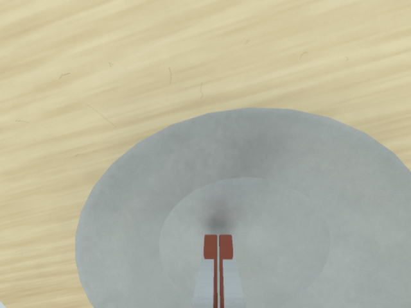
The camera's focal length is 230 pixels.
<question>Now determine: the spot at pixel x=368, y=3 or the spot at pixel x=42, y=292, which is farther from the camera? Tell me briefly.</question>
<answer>The more distant is the spot at pixel x=42, y=292.</answer>
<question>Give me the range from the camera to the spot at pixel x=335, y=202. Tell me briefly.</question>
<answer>Somewhere near 4.1 inches.</answer>
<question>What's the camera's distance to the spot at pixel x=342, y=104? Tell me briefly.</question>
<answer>The depth is 3.8 inches.</answer>
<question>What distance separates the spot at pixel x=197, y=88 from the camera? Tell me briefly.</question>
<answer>It's roughly 3.7 inches from the lens.</answer>
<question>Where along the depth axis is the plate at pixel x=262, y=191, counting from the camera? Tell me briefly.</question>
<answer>4.2 inches from the camera.</answer>
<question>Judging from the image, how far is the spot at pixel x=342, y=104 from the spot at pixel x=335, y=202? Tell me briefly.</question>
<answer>roughly 1.7 inches</answer>
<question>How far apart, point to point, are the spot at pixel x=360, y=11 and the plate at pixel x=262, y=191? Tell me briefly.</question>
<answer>My estimate is 3.1 inches.</answer>
